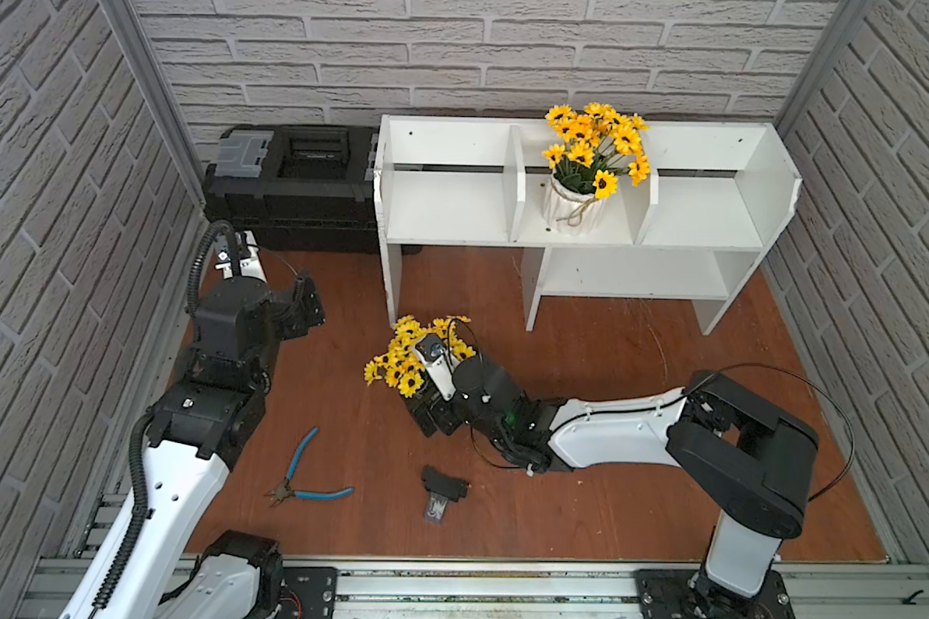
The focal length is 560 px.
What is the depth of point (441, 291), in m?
1.070
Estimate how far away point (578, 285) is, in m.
0.945
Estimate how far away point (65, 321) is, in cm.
81.9
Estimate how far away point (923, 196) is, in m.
0.793
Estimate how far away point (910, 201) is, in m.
0.816
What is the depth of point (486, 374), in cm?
68.3
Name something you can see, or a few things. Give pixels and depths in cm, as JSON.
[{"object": "aluminium base rail", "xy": [438, 600], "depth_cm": 77.1}, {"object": "blue handled pliers", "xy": [286, 492], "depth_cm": 84.0}, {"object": "small black gadget", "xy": [441, 491], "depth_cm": 83.5}, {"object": "white wooden shelf unit", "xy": [712, 195], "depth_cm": 90.2}, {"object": "black plastic toolbox", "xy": [281, 188], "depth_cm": 101.6}]
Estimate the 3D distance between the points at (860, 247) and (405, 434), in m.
0.798
